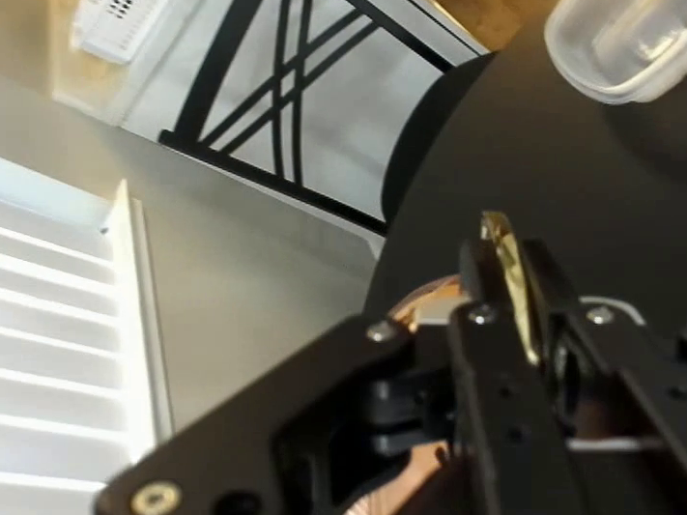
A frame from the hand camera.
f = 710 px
How far is pixel (669, 111) from me, looking through this camera? (in cm)
Maybe 67.0 centimetres.
Please determine whether pixel (651, 451) is closer to the camera than pixel (252, 360).
yes
Depth estimate for pixel (419, 231), please. (in cm)
Its depth is about 89.4 centimetres.
How much more distant than pixel (672, 234) is pixel (59, 156)? (in cm)
Estimated 77.0 centimetres.
Guess how far pixel (116, 117) is from the lens. (in cm)
Around 161.0 centimetres.
Pixel (252, 360) is how far from pixel (672, 234)? (in cm)
Estimated: 86.9 centimetres.
What is the distance between pixel (419, 231) and pixel (116, 117), measured point to point? (in cm)
About 98.0 centimetres.
